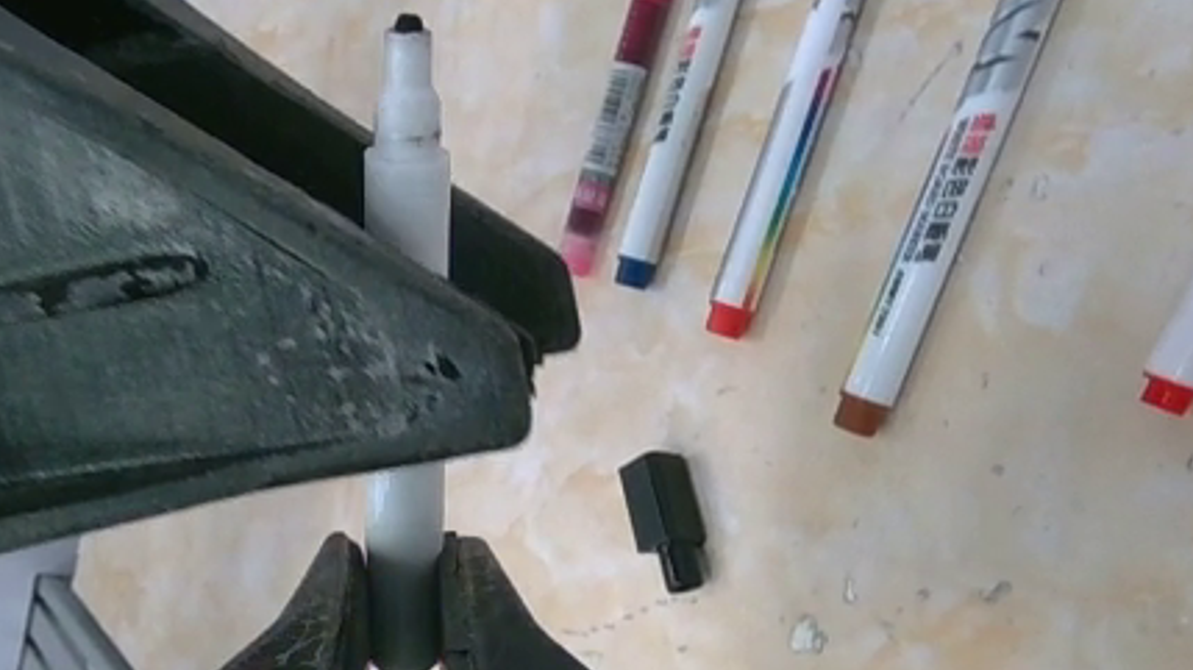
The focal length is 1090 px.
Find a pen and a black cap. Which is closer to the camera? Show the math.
Pen: pixel (996, 73), depth ≈ 20.5 cm
Black cap: pixel (657, 482), depth ≈ 26.2 cm
Depths: 20.5 < 26.2
Closer: pen
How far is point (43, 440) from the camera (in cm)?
11.7
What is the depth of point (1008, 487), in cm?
20.3
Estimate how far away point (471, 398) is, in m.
0.107
